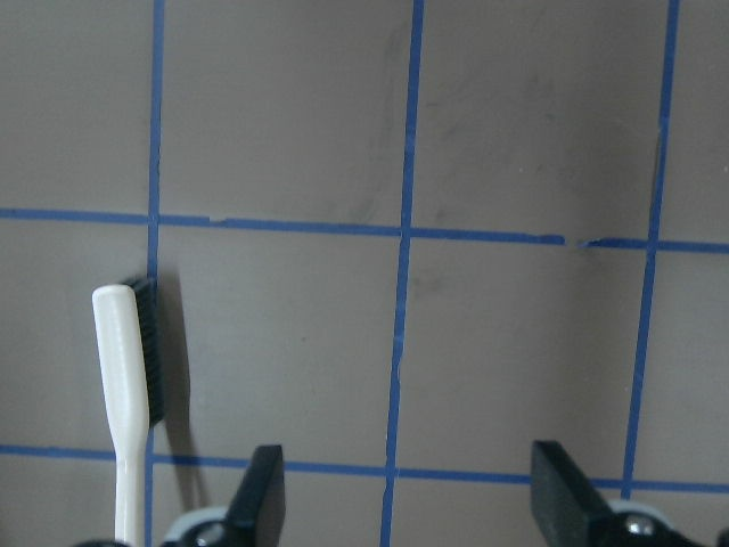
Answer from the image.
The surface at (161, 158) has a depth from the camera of 50.5 cm.
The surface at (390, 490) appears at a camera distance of 53.2 cm.
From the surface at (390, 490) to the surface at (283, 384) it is 15.3 cm.
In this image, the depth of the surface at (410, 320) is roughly 51.6 cm.
